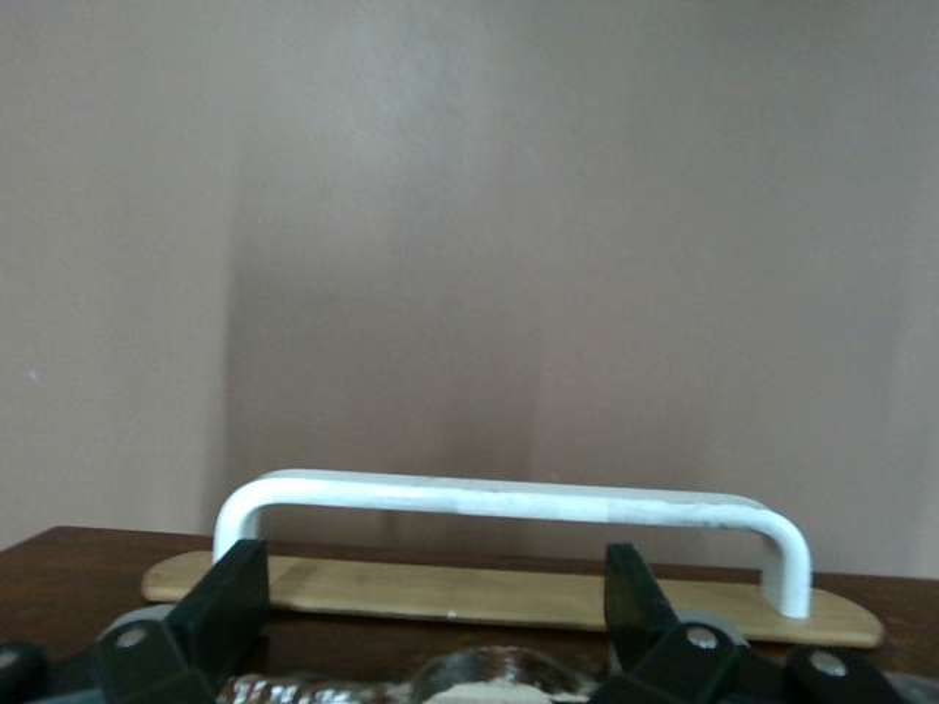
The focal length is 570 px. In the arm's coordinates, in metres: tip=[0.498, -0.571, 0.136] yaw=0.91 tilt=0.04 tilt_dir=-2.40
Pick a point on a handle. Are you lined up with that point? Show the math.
Handle: pixel (301, 487)
Going straight down, the gripper lands at: (441, 558)
Gap right in the image ~ -0.039 m
Gap up in the image ~ 0.027 m
Image right, in the arm's axes = (cos(yaw), sin(yaw)) = (cos(0.91), sin(0.91)) = (0.614, 0.790)
Image up, in the arm's axes = (-sin(yaw), cos(yaw)) = (-0.790, 0.614)
Move = gap right * image right + gap up * image up = -0.039 * (0.614, 0.790) + 0.027 * (-0.790, 0.614) = (-0.045, -0.014) m
New position = tip + move = (0.498, -0.571) + (-0.045, -0.014) = (0.453, -0.585) m
Distance to move = sqrt((-0.045)**2 + (-0.014)**2) = 0.047 m
Lined up (within 0.02 m)? 0.047 >= 0.02, so no
